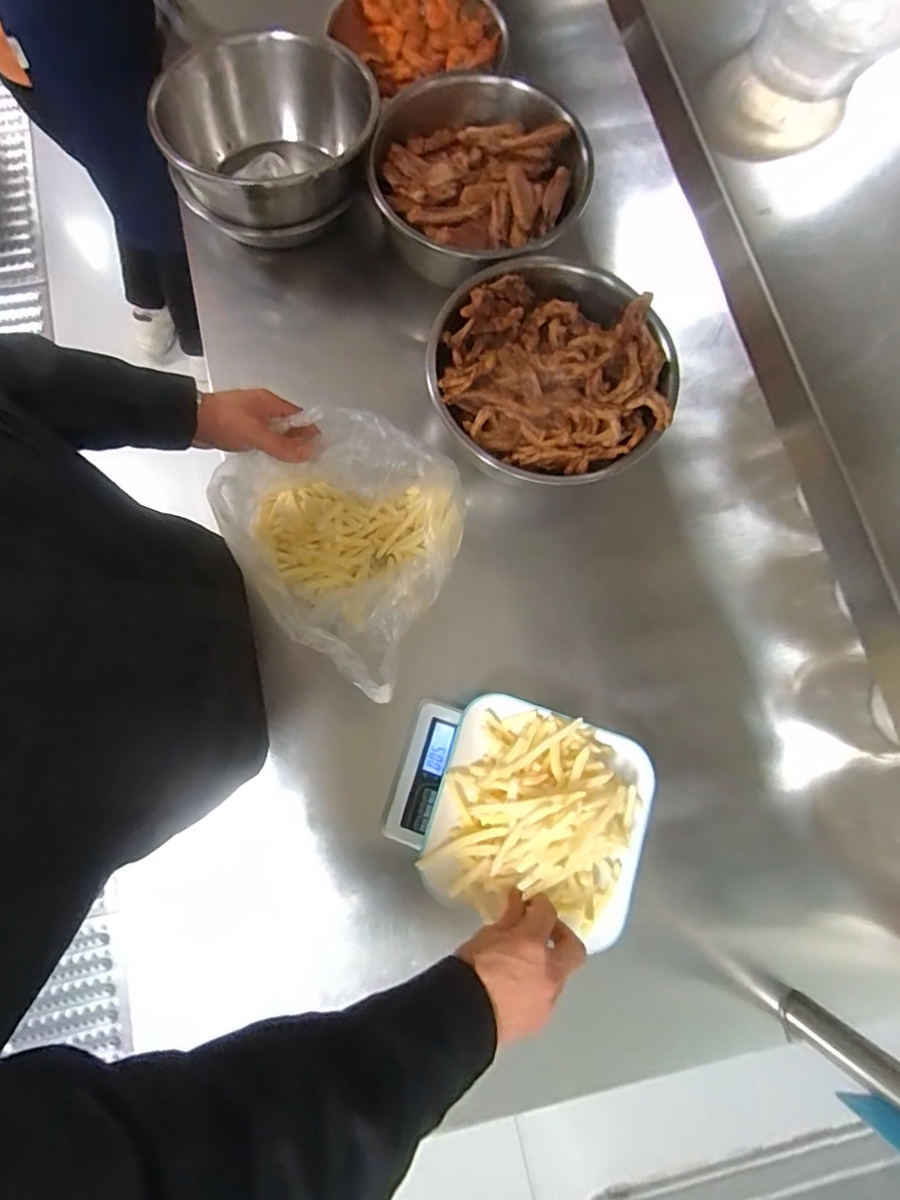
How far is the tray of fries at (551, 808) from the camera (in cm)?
52.9
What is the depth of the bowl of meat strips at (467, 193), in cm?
70.2
